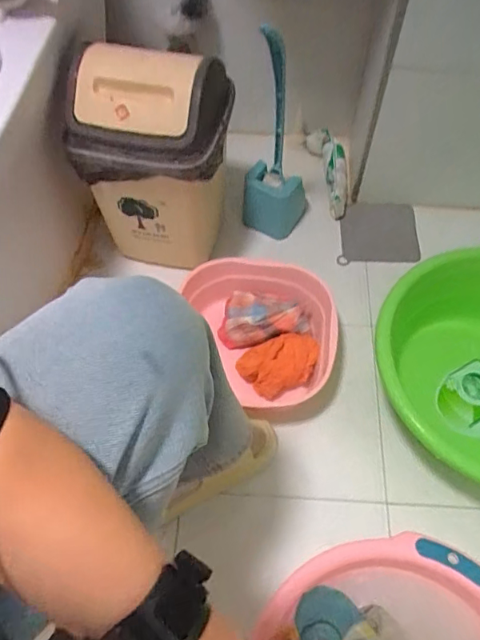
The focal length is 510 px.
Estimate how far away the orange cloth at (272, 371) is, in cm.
84.2
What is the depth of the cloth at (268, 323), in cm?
86.2
